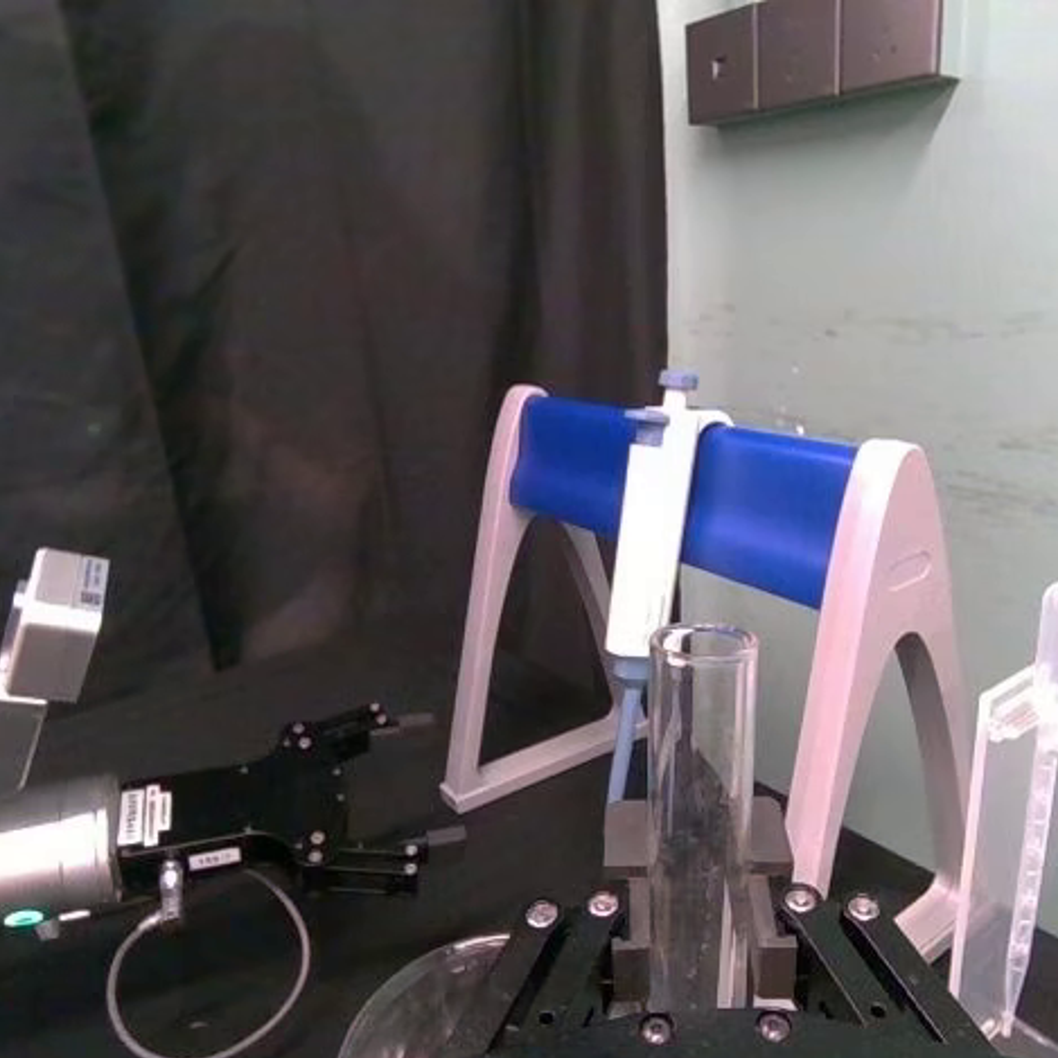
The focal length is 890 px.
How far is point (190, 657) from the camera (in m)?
0.80
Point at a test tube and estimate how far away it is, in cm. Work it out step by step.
Pixel: (704, 664)
Edges: (649, 817), (746, 818)
Apparent span = √((746 − 649)² + (818 − 817)²) = 97 px
Real span ≈ 1.5 cm
Distance from the camera = focal length × real span ÷ apparent span = 890 × 1.5 ÷ 97 = 13.8 cm
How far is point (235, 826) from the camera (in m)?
0.40
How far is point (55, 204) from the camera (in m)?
0.64
